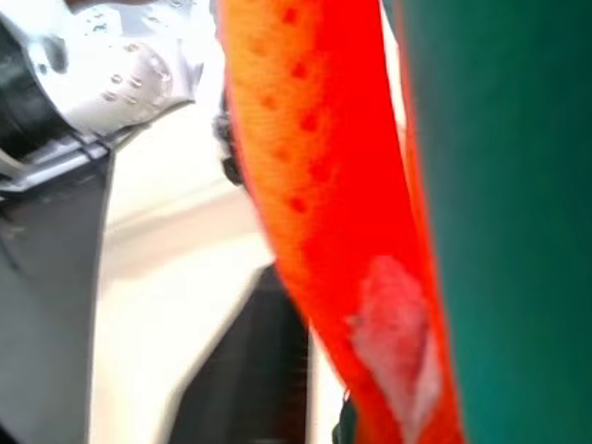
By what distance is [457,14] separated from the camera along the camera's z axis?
58mm

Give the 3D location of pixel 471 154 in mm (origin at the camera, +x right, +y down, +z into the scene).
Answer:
(17, -7, 54)

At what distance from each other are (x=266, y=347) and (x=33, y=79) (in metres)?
0.304

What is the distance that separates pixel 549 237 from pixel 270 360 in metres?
0.034

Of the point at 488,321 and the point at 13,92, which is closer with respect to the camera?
the point at 488,321

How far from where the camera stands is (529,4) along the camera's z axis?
0.178 ft

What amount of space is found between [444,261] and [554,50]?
0.024 metres

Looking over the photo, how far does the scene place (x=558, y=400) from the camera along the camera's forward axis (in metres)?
0.053

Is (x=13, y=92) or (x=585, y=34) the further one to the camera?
(x=13, y=92)

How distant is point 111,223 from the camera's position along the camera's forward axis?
0.506m

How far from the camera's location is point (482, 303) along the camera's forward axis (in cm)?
5.5

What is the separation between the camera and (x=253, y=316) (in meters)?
0.071

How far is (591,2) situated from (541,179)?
1.8 centimetres

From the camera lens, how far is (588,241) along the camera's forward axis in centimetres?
5.1

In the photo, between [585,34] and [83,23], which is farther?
[83,23]

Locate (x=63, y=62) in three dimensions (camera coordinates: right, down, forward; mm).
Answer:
(-127, -88, 319)

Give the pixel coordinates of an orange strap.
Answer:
(334, 249)

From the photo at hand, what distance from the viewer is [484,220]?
0.054 m
